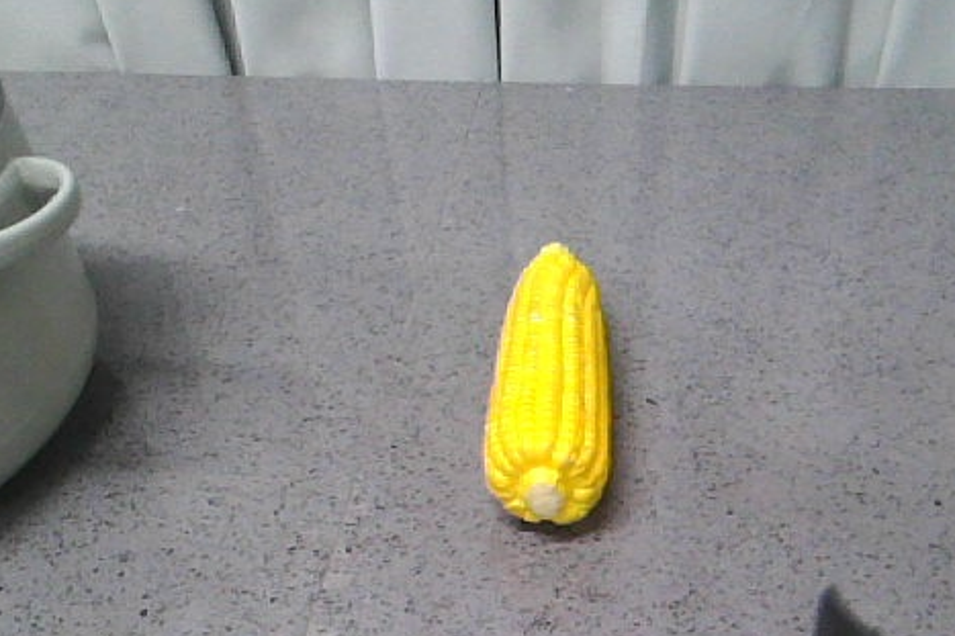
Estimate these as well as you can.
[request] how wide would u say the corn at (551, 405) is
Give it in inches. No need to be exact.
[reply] 2
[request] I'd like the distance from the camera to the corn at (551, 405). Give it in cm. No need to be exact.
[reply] 38
